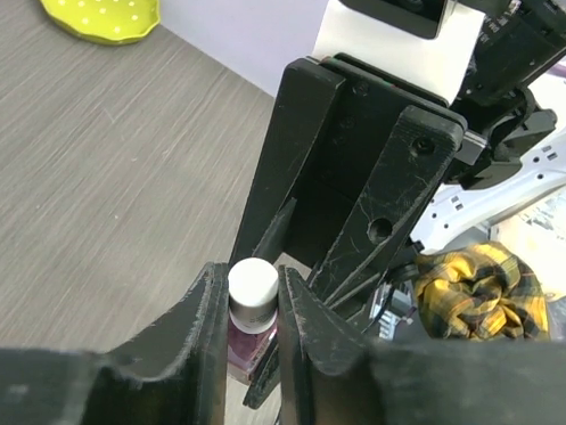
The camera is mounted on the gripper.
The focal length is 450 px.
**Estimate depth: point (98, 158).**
23.1 inches

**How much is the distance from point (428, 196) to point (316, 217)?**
2.2 inches

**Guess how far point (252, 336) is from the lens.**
5.9 inches

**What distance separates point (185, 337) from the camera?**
3.3 inches

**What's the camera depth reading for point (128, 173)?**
23.5 inches

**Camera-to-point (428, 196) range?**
6.7 inches

